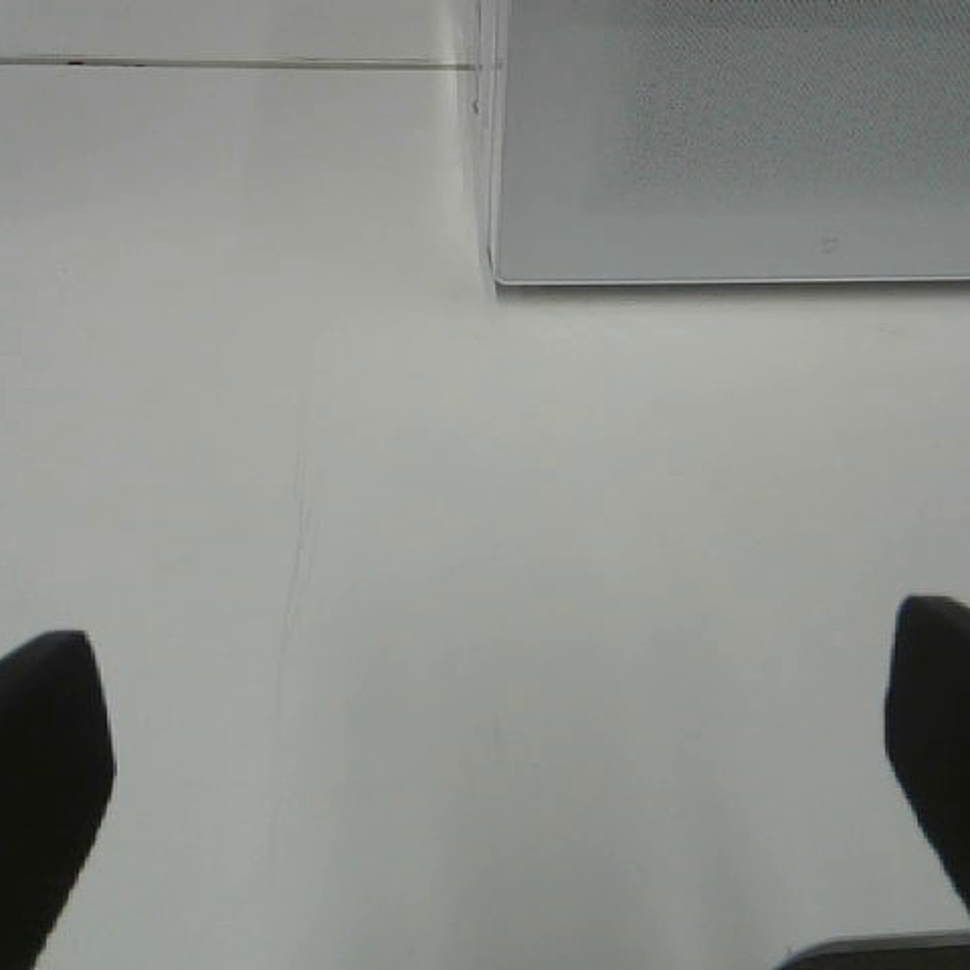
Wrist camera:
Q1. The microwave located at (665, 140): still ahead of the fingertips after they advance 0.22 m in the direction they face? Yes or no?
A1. Yes

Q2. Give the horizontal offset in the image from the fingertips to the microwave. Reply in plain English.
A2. The lateral move that lines the hand up with the microwave is 0.084 m to the right.

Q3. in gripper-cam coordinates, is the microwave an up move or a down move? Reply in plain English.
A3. In the camera picture, the jaws need to travel toward the microwave by going up.

